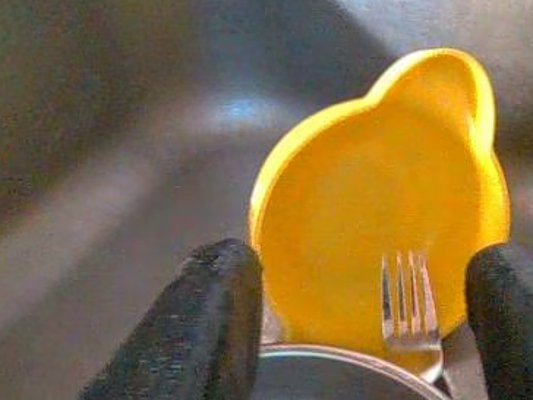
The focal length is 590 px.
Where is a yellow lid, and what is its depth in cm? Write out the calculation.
Location: (391, 170)
Edge pixels: (250, 225), (506, 186)
Size in pixels = sqrt((506 - 250)^2 + (225 - 186)^2) = 259 px
True size ≈ 10.3 cm
Distance from the camera = focal length * true size / size in pixels = 590 * 10.3 / 259 = 23.5 cm
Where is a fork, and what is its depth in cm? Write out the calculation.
Location: (407, 304)
Edge pixels: (382, 321), (436, 315)
Size in pixels = sqrt((436 - 382)^2 + (321 - 315)^2) = 54 px
True size ≈ 2.2 cm
Distance from the camera = focal length * true size / size in pixels = 590 * 2.2 / 54 = 24.0 cm
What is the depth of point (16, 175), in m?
0.288
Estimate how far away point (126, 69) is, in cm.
31.3
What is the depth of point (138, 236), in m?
0.302
